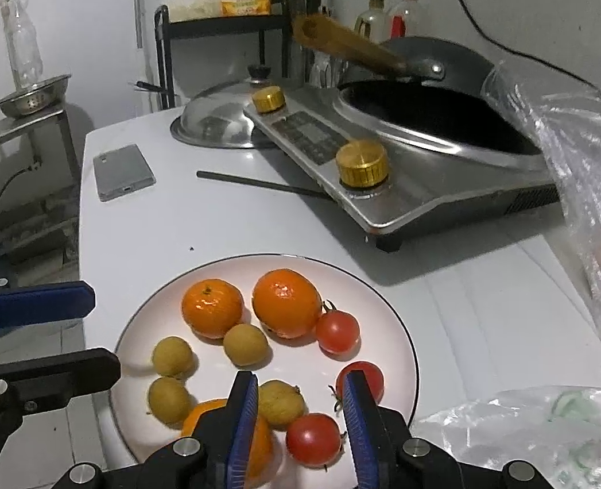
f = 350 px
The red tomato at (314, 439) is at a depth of 6 inches.
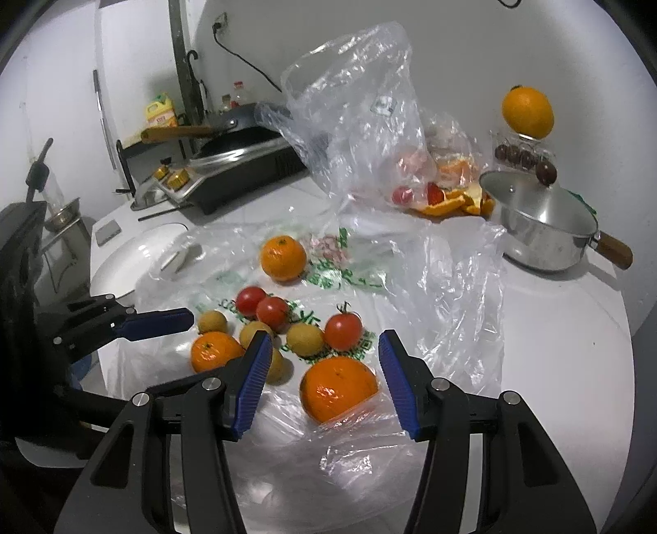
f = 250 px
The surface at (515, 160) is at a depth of 12 inches.
